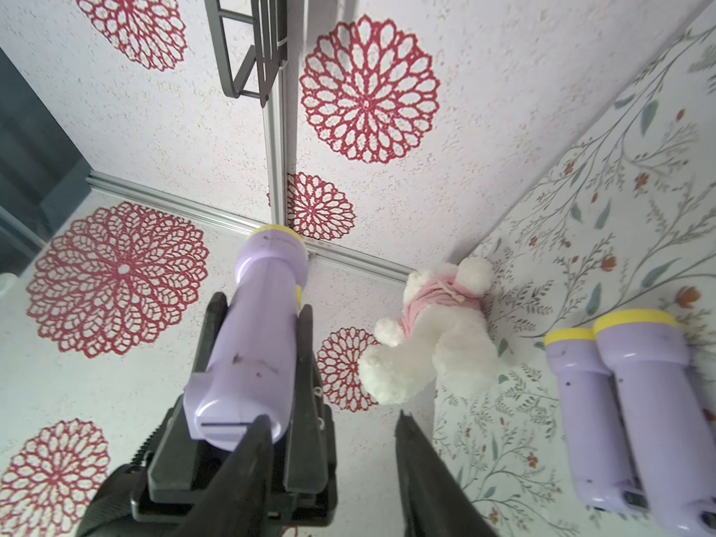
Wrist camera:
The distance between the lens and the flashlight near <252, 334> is 12 cm.
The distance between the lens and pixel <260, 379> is 10 cm.
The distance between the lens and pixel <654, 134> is 30 cm.
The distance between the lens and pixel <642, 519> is 23 cm.
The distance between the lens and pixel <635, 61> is 36 cm.
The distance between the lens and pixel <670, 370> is 22 cm.
